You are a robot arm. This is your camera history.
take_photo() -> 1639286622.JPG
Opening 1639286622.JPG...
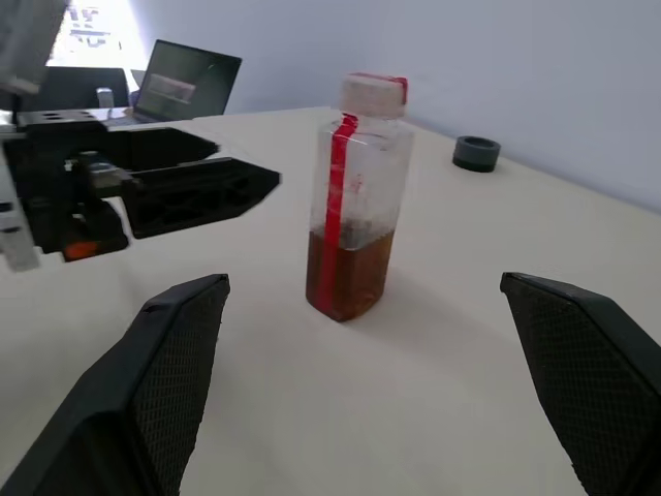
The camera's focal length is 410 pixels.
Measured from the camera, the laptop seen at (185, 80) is 999 mm away.
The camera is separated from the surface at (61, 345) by 237 mm.
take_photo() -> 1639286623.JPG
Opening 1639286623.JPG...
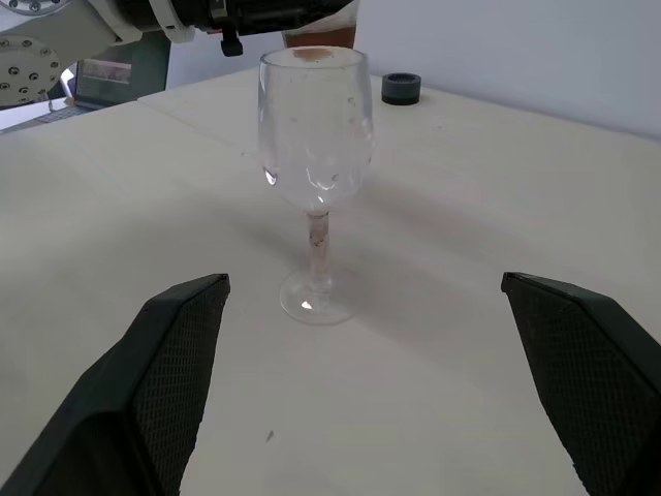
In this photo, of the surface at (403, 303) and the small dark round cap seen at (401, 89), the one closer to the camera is the surface at (403, 303).
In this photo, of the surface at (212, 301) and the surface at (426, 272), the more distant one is the surface at (426, 272).
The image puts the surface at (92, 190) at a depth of 455 mm.
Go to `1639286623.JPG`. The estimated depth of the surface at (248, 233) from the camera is 379 mm.
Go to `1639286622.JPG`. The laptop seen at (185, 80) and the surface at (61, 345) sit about 921 mm from each other.
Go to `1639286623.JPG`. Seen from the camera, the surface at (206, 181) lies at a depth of 461 mm.
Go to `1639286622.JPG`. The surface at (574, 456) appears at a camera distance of 74 mm.
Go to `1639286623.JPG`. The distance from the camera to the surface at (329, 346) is 275 mm.
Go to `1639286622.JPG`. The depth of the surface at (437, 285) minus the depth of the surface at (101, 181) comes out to 162 mm.
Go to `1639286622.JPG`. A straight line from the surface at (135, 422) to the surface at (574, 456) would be 75 mm long.
